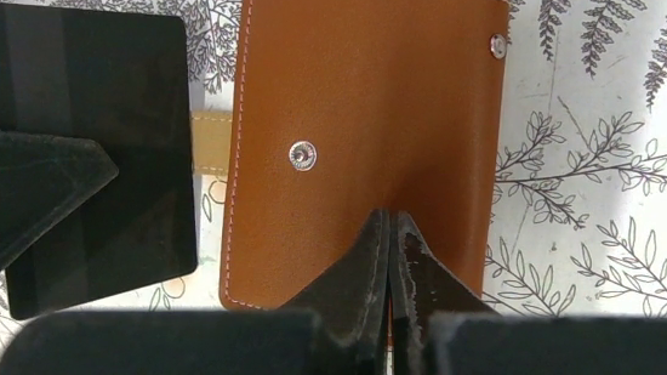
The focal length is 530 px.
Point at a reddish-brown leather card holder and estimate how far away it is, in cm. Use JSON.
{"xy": [369, 69], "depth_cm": 14.6}
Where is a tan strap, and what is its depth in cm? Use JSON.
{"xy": [209, 123], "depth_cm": 17.5}
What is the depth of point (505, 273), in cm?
15.6
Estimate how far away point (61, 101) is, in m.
0.144
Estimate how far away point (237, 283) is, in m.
0.157
